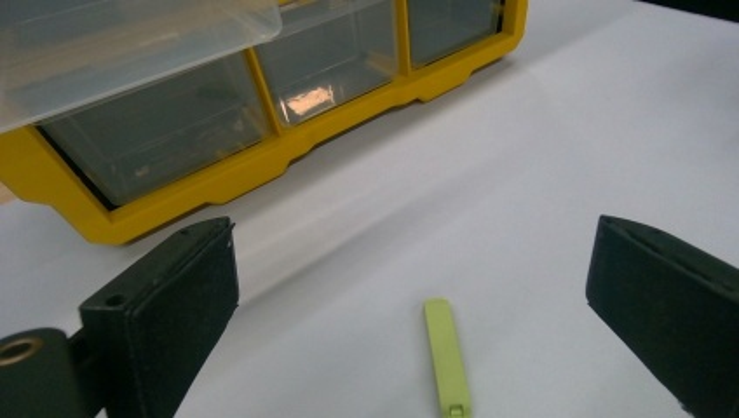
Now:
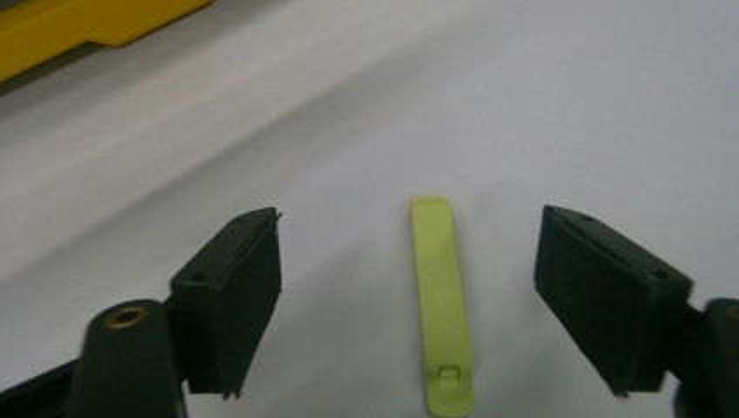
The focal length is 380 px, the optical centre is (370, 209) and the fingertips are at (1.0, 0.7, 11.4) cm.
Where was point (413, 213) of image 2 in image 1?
[426, 308]
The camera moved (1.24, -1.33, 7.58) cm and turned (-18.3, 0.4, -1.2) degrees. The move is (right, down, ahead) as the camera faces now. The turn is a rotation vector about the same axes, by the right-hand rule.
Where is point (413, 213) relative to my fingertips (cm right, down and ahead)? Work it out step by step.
Match in image 1: (426, 308)
Lens distortion: small
Corrected for the turn = (426, 308) rotated by (18.3, -0.4, 1.2) degrees = (421, 185)
Disparity in y = 185 − 213 = -28 px
Pixels from centre = 185 − 209 = -24 px
Depth = (focal length × move down − pixels from centre × move ahead) ÷ disparity = (380 × (-1.33) − (-24) × 7.58) ÷ (-28) = (-505.4 − (-181.92)) ÷ (-28) = -323.48 ÷ (-28) = 11.6 cm
Right of the camera = (x − centre x) × depth ÷ focal length = (413 − 370) × 11.6 ÷ 380 = 1.3 cm
Down from the camera = (y − centre y) × depth ÷ focal length = (213 − 209) × 11.6 ÷ 380 = 0.1 cm
From the fingertips = (right, down, depth) − fingertips = (1.3, 0.1, 11.6) − (1.0, 0.7, 11.4) = (0.3, -0.6, 0.2) cm
Is that point where the fingertips would close? yes
